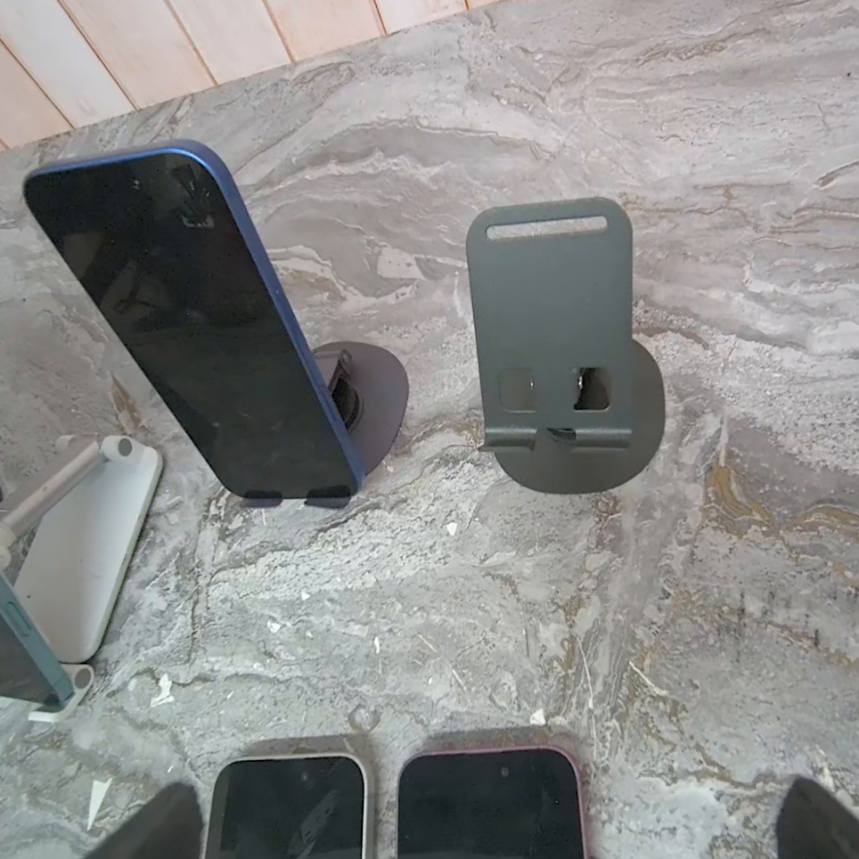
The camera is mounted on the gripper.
Input: In the direction the gripper is pointing, how far off is the blue phone located at (139,214)? Reply in plain English.
Output: The forward offset of the blue phone located at (139,214) from the gripper's fingertips along the gripper's pointing direction is 5.6 inches.
Input: teleop check: sideways distance from claw to the round-based stand located at (560,470)? Reply in plain English.
Output: The lateral shift required before the jaws line up with the round-based stand located at (560,470) is 1.5 inches right.
Input: The grey stand located at (572,385) is the target. How far do I shift sideways and vertically to align? Reply in plain English.
Output: Pointing the fingers straight at the grey stand located at (572,385) calls for a shift of 1.4 inches right and 0.6 inches up.
Input: how far is the blue phone located at (139,214) off the gripper centerline, left or right? Reply in plain English.
Output: The lateral offset of the blue phone located at (139,214) from the gripper fingertips is 4.2 inches left.
Input: image from the wrist: is it up or down to get on the blue phone located at (139,214)
Reply in plain English.
Output: Per the wrist feed, pointing the jaws at the blue phone located at (139,214) needs a move up.
Input: From the jaws, how far left or right is the white stand located at (85,500)? Reply in plain English.
Output: I need to move sideways to line up with the white stand located at (85,500), and the move is 8.5 inches left.
